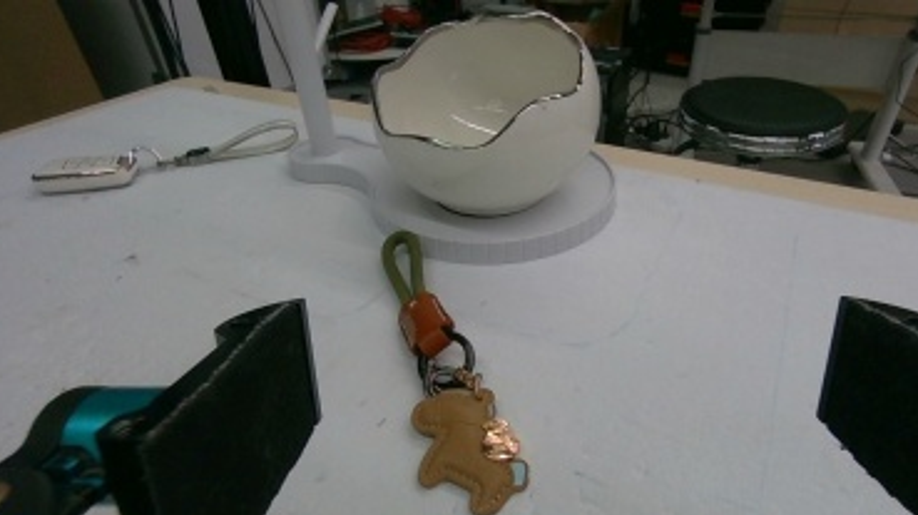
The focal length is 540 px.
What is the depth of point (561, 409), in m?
0.231
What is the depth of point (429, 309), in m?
0.259
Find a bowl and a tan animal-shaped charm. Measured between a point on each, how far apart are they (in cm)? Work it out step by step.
Bowl: pixel (486, 98), depth ≈ 36.9 cm
Tan animal-shaped charm: pixel (471, 461), depth ≈ 20.6 cm
Difference in the image plane ≈ 19.8 cm
Depth difference = 36.9 - 20.6 = 16.3 cm
Straight-line distance = √(difference in the image plane² + depth difference²) = √(19.8² + 16.3²) = 25.6 cm
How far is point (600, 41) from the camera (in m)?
2.491
